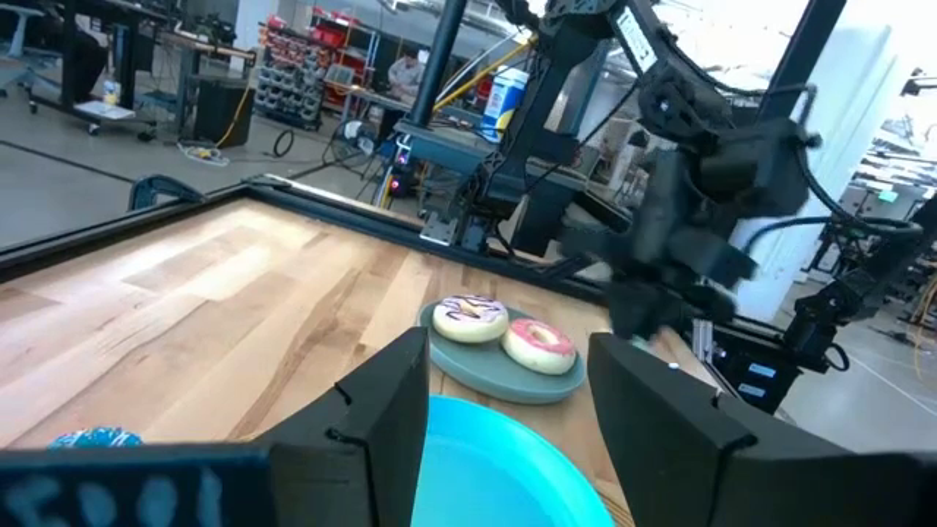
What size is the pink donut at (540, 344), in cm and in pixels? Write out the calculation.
True size ≈ 7.4 cm
Opposite edges: (507, 331), (572, 364)
Size in pixels = √((572 - 507)² + (364 - 331)²) = 73 px
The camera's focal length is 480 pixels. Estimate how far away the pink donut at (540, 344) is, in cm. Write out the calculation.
Depth = focal length · true size / size in pixels = 480 · 7.4 / 73 = 48.7 cm
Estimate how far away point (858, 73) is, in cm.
267.1
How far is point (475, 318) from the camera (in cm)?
49.3
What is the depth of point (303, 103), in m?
4.31
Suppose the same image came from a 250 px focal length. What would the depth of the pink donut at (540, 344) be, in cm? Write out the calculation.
Depth = focal length · true size / size in pixels = 250 · 7.4 / 73 = 25.3 cm
